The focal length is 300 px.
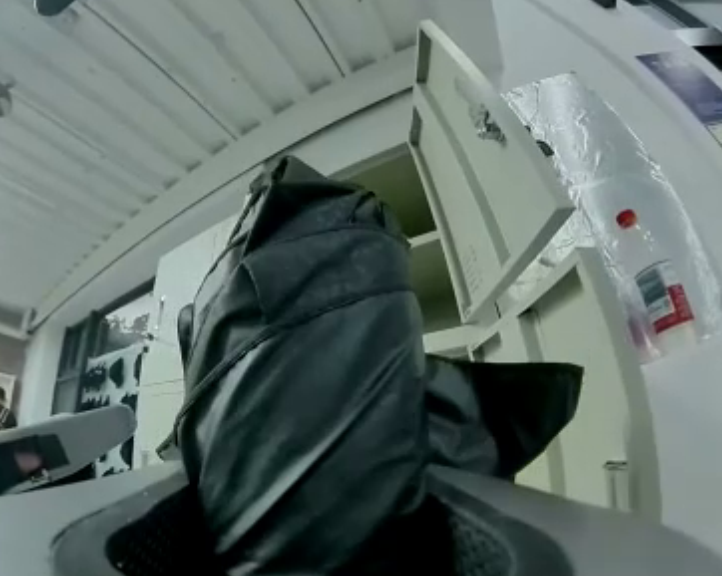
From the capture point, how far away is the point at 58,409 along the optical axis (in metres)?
2.385

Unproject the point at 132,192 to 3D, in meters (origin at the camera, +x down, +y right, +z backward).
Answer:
(-0.767, -1.672, -1.819)

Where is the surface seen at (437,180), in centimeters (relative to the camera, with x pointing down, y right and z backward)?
(-19.6, 14.3, -54.4)

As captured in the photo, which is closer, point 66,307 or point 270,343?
point 270,343

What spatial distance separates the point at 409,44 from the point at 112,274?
2903 mm

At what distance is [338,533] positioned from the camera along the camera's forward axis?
69mm

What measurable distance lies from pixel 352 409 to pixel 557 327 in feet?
0.805

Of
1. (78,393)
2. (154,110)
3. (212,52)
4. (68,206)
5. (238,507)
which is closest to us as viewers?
(238,507)

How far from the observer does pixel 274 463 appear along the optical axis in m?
0.071

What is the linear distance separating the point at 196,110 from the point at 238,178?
0.476 meters

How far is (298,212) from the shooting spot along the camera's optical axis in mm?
100

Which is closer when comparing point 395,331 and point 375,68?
point 395,331

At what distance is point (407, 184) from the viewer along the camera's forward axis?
730mm

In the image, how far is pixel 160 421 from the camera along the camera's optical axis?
610 mm

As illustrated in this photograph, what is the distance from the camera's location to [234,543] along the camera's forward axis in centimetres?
6.4

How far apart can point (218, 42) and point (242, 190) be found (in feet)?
2.689

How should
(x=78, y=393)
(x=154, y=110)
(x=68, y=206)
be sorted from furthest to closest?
(x=78, y=393) → (x=68, y=206) → (x=154, y=110)

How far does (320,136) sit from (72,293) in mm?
3127

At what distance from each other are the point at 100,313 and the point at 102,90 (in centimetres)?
262.9

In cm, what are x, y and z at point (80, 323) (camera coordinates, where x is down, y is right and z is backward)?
(40.2, -357.2, -283.2)

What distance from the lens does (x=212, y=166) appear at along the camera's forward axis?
175.6 cm

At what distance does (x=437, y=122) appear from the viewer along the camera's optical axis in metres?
0.457

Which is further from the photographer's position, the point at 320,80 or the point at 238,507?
the point at 320,80
